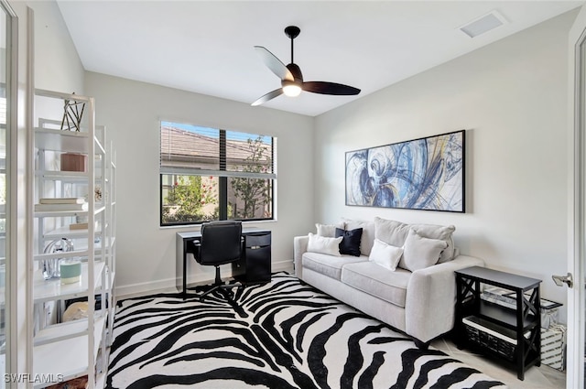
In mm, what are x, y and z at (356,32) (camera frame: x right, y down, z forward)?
(557, -1418, 2404)

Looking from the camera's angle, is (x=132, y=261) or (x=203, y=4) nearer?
(x=203, y=4)

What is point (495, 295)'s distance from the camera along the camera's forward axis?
2412 mm

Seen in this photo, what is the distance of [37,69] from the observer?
5.52 ft

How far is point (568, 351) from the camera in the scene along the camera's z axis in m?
1.34

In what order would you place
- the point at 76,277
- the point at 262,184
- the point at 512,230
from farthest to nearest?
1. the point at 262,184
2. the point at 512,230
3. the point at 76,277

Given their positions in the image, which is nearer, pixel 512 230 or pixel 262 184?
pixel 512 230

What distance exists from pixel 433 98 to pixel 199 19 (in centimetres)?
252

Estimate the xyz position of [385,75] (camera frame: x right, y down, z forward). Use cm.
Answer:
(110, -143, 329)

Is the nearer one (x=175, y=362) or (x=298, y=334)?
(x=175, y=362)

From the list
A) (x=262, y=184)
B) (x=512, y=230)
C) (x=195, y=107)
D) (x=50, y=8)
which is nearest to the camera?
(x=50, y=8)

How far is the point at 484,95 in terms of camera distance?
264cm

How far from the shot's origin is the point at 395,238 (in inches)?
122

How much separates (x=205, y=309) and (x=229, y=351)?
878mm

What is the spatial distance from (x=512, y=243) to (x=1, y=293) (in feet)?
11.1

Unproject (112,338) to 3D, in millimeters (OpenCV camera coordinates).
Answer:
(-1551, 1233, 2357)

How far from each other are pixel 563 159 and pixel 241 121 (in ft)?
12.1

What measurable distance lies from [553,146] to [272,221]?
348 centimetres

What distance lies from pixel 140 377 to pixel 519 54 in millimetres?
3948

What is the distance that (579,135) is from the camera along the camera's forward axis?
4.26 feet

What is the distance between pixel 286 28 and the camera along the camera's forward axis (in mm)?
2326

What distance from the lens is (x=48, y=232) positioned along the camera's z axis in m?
1.72

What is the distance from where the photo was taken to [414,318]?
7.30 ft
